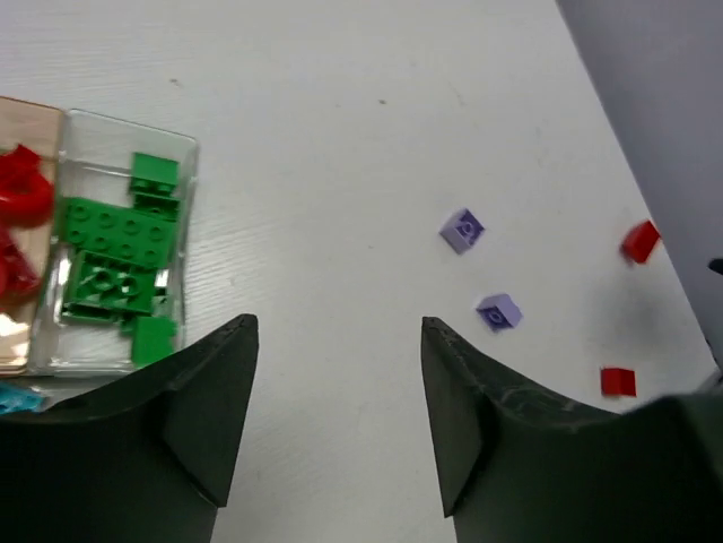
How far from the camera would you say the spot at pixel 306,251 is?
~39.5 cm
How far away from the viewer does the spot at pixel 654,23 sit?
~62.0 cm
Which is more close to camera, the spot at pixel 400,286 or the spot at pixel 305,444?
The spot at pixel 305,444
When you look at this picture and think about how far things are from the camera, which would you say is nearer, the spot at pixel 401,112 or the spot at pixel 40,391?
The spot at pixel 40,391
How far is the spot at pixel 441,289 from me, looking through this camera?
~45.1 cm
